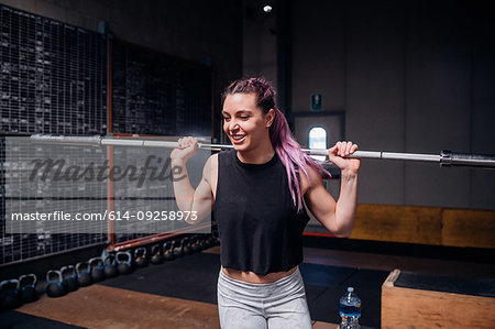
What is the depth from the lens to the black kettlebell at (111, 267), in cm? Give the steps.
Edges: (109, 254), (111, 277)
True size across the line of sight ~ 21.9 cm
Apparent size = sqrt((111 - 109)**2 + (277 - 254)**2) = 23 px
Focal length ~ 440 px
Distance from the camera = focal length * true size / apparent size = 440 * 21.9 / 23 = 419.0 cm
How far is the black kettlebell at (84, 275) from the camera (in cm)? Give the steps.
Edges: (80, 262), (86, 286)
True size across the line of sight ~ 22.1 cm
Apparent size = sqrt((86 - 80)**2 + (286 - 262)**2) = 25 px
Distance from the camera = focal length * true size / apparent size = 440 * 22.1 / 25 = 389.0 cm
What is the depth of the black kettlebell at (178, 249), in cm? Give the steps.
Edges: (178, 239), (178, 257)
True size across the line of sight ~ 20.0 cm
Apparent size = 257 - 239 = 18 px
Distance from the camera = focal length * true size / apparent size = 440 * 20.0 / 18 = 488.9 cm
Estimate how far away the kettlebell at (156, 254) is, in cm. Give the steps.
Edges: (156, 244), (155, 264)
True size across the line of sight ~ 21.8 cm
Apparent size = sqrt((156 - 155)**2 + (264 - 244)**2) = 20 px
Distance from the camera = focal length * true size / apparent size = 440 * 21.8 / 20 = 479.6 cm
